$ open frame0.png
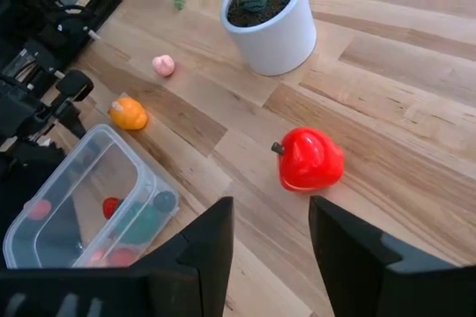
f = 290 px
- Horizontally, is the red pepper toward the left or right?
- right
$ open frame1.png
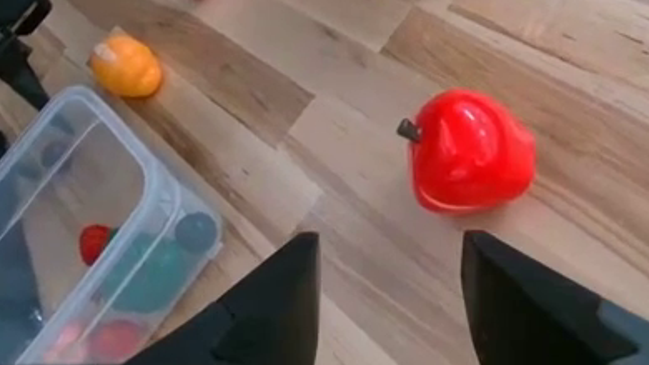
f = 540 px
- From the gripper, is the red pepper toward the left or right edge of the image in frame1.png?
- right
